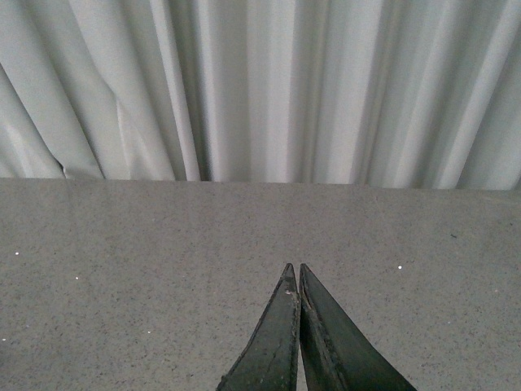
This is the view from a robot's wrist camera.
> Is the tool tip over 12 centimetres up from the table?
yep
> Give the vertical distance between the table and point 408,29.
about 28.3 centimetres
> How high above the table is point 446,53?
about 25.0 centimetres
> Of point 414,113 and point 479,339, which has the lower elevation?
point 479,339
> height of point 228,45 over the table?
about 25.7 centimetres
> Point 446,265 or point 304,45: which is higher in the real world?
point 304,45
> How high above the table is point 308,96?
about 16.4 centimetres
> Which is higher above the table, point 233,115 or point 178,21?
point 178,21
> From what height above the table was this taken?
about 34.4 centimetres
